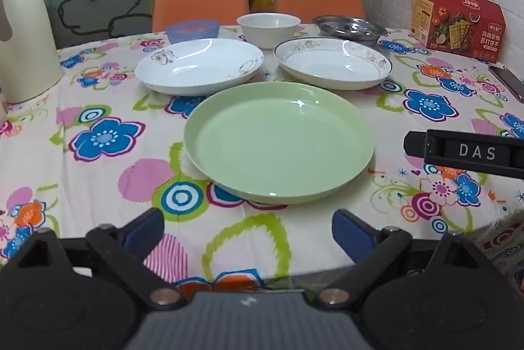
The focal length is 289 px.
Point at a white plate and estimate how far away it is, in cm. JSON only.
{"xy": [200, 65], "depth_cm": 43.2}
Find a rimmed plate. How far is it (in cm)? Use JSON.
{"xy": [334, 64], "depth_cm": 44.0}
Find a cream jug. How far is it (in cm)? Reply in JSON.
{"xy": [20, 31], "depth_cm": 31.6}
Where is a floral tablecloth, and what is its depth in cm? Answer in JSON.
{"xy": [99, 155], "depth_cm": 26.5}
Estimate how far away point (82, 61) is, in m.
0.494
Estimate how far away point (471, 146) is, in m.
0.118
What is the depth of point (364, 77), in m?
0.398
